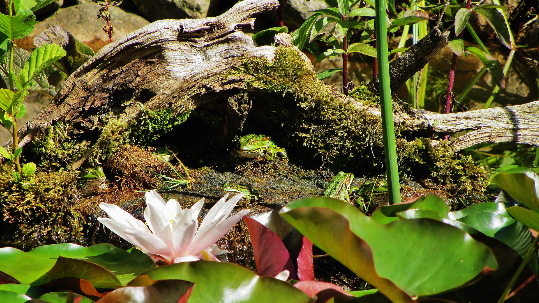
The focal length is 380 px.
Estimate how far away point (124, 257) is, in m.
0.377
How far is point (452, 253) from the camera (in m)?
0.283
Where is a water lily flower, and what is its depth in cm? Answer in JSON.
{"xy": [175, 228], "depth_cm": 36.0}
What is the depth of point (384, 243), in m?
0.283
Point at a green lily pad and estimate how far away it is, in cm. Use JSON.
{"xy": [392, 247], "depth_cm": 28.4}
